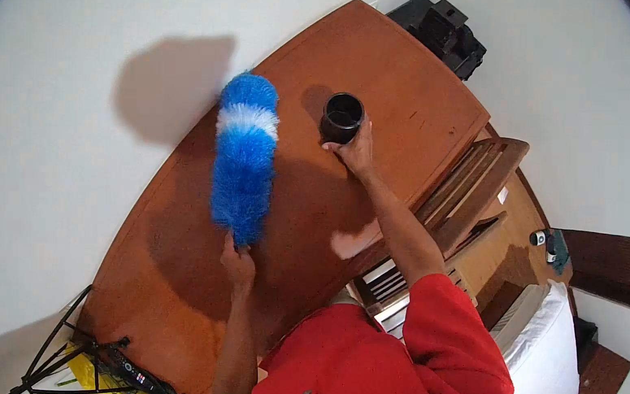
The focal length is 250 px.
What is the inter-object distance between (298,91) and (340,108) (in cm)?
12.2

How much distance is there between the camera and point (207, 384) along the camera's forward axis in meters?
0.584

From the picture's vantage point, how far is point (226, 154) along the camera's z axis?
0.559 metres

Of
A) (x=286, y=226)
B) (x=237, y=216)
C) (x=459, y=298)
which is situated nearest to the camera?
(x=459, y=298)

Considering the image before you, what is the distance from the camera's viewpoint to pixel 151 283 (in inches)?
23.57

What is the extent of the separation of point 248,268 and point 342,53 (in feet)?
2.014

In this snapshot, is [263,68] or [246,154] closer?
[246,154]

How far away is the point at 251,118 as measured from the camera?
0.556 m

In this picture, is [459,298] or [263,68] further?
[263,68]

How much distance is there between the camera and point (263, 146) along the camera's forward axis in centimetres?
57.3

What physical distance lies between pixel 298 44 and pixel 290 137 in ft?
0.961

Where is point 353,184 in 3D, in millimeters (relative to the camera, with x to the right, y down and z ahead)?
(96, -32, 621)

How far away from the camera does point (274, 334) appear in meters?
0.580

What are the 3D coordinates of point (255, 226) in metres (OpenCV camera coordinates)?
(-0.141, 0.070, 0.581)

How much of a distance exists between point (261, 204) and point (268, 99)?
257 mm

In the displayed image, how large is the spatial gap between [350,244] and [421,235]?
23.5 cm

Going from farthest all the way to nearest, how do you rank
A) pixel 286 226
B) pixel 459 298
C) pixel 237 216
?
pixel 286 226, pixel 237 216, pixel 459 298

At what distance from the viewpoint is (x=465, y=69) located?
92.3cm

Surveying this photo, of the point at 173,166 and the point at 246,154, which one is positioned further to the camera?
the point at 173,166

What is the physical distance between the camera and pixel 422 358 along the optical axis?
22.1 cm

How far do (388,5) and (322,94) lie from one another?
0.768 m

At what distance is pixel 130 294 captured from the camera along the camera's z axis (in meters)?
0.595

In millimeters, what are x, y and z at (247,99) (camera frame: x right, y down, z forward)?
(-155, -233, 547)
